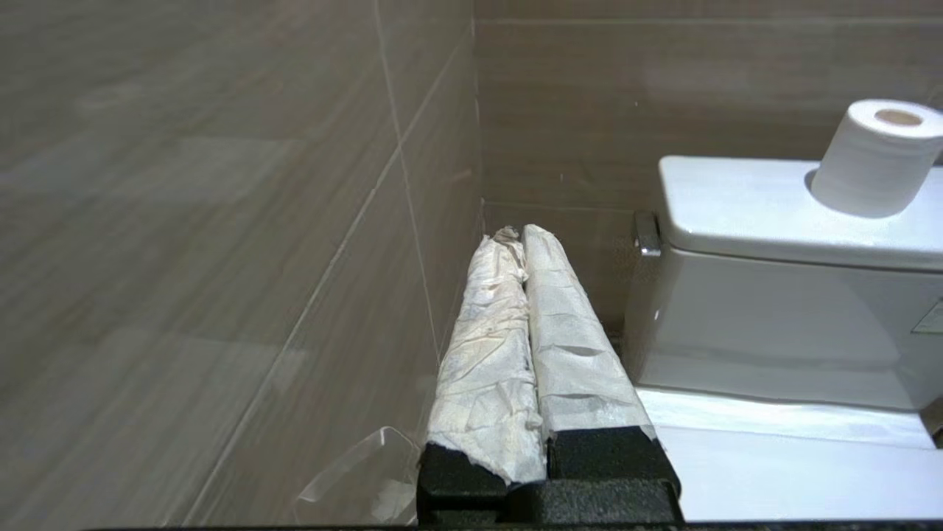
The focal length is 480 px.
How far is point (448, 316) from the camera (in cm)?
68.3
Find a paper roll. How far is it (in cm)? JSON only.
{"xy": [877, 155], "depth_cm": 50.1}
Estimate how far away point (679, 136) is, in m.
0.73
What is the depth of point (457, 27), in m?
0.61
